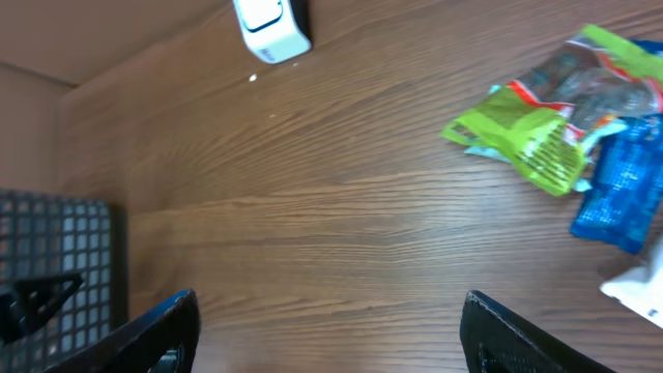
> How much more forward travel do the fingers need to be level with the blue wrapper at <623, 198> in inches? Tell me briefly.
That'd be 7.7 inches.
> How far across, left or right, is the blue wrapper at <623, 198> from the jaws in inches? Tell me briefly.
Best guess: 10.4 inches to the right.
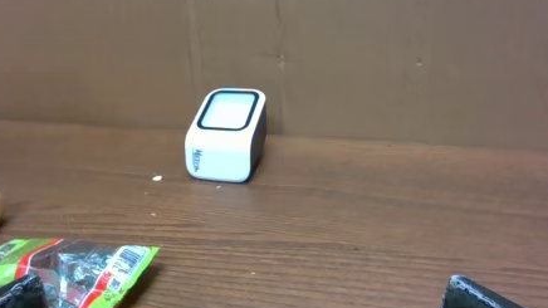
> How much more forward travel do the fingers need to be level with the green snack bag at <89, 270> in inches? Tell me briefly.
That'd be 8.0 inches.
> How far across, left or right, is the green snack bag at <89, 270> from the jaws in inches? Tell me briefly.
Best guess: 5.2 inches to the left.
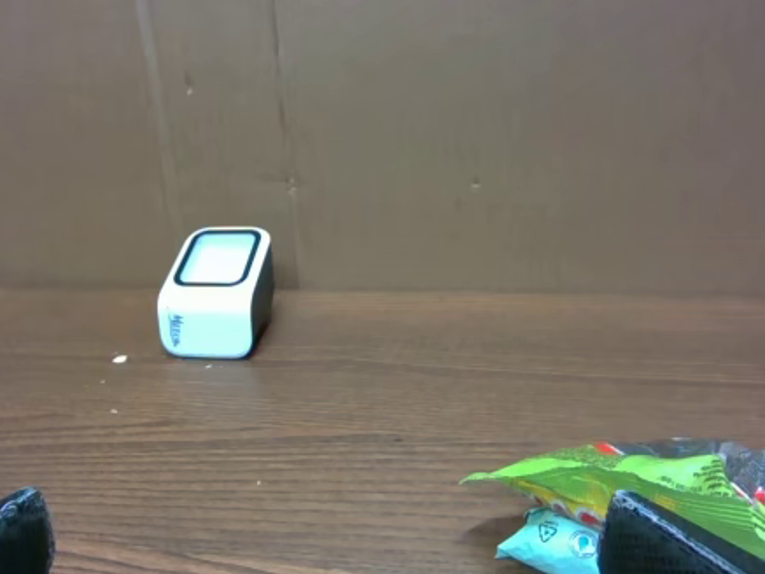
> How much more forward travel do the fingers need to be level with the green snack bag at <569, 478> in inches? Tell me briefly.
That'd be 5.4 inches.
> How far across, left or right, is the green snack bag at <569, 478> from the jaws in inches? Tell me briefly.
Best guess: 4.5 inches to the right.
